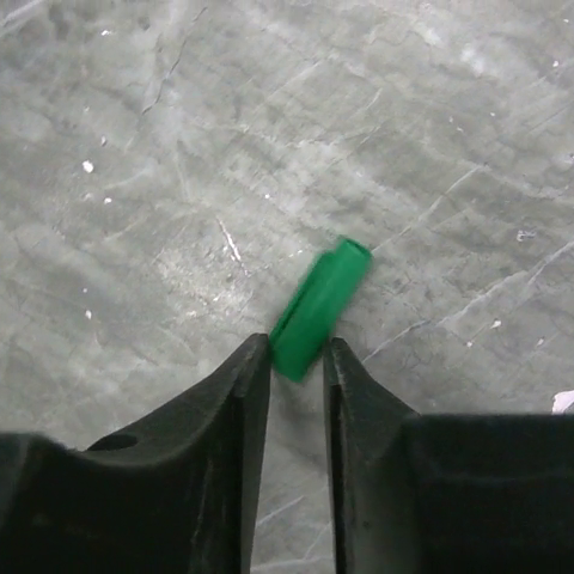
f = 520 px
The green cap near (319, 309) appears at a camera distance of 14 cm.
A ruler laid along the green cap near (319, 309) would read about 4 cm.
